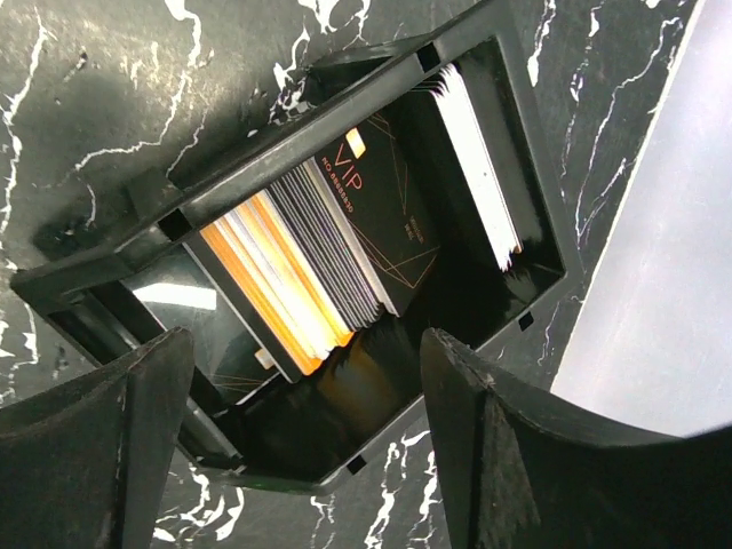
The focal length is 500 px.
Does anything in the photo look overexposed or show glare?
Yes, some of the pale card edges look washed out, and there is a bright reflection on the dark card at the left end.
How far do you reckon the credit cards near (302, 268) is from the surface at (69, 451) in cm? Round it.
14cm
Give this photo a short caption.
Cards standing in a black tray
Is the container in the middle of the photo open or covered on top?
Open on top
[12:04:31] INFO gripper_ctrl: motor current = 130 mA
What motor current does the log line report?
The log line reports a motor current of 130 mA.
